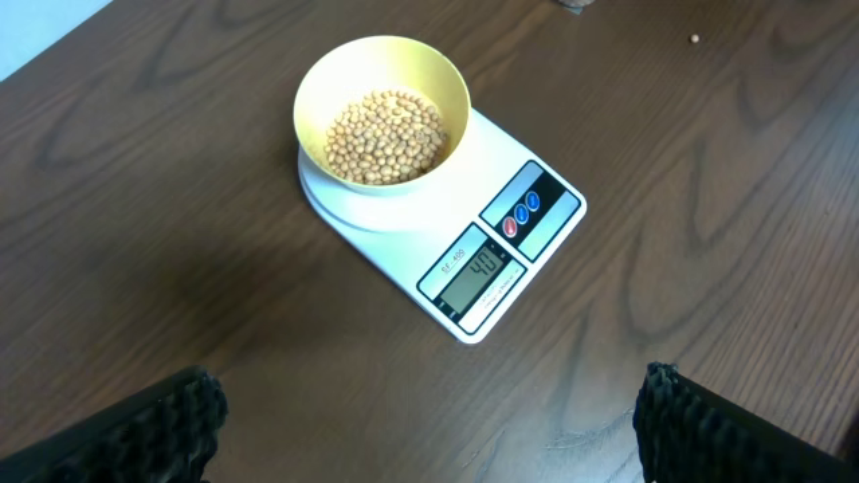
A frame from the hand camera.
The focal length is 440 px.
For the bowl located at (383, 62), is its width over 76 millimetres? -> Yes
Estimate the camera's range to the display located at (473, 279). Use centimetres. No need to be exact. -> 32
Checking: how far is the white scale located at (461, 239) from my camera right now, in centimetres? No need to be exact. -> 33
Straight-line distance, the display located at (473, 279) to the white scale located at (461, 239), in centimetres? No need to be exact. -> 3
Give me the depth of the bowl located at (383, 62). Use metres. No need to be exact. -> 0.33
